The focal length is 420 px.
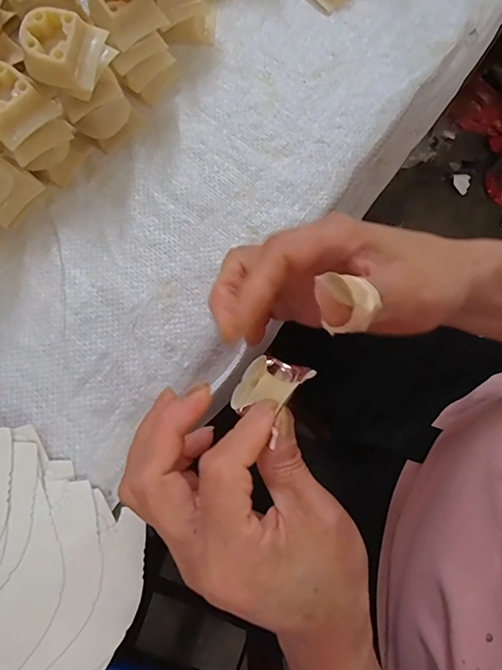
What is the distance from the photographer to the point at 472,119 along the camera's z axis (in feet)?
3.595

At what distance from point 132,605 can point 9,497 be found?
0.094m

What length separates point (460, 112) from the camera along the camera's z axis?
1.090 metres

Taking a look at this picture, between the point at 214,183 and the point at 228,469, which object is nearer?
the point at 228,469

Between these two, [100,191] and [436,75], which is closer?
[100,191]

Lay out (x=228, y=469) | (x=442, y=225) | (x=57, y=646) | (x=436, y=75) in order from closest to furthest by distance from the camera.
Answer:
(x=228, y=469)
(x=57, y=646)
(x=436, y=75)
(x=442, y=225)

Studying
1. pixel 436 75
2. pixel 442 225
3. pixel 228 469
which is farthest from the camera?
pixel 442 225

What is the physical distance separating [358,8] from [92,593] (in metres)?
0.451

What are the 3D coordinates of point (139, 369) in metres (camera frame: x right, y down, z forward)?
(-0.071, 0.022, 0.264)

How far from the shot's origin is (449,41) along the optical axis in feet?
1.060

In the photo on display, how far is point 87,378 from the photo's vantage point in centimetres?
26.1

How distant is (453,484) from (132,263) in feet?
0.823

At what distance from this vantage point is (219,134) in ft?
1.002

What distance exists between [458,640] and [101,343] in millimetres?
256

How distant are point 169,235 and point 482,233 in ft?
3.446

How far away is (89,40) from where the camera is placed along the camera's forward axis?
0.239 meters

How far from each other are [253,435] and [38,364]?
168mm

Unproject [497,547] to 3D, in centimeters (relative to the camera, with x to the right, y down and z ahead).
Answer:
(12.8, 11.0, 21.8)

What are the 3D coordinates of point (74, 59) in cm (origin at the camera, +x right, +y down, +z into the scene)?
(-10.0, -15.6, 23.3)

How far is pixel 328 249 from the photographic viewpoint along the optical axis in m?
0.179

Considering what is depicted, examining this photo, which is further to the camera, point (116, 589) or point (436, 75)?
point (436, 75)

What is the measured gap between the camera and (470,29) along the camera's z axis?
0.333 meters

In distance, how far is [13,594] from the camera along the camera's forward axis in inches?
8.97
